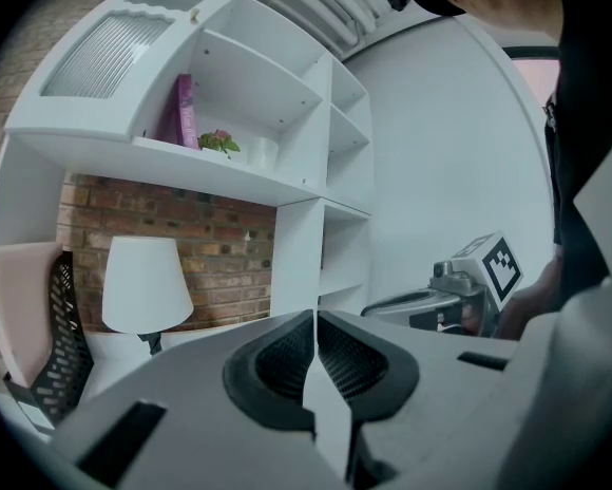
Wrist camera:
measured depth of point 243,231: 57.0cm
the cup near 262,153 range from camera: 32.6cm
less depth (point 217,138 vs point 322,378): Point 217,138
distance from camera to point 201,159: 21.3cm
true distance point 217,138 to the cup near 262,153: 14.0cm
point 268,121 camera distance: 49.4cm
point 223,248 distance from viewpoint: 52.6cm
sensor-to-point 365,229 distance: 58.2cm
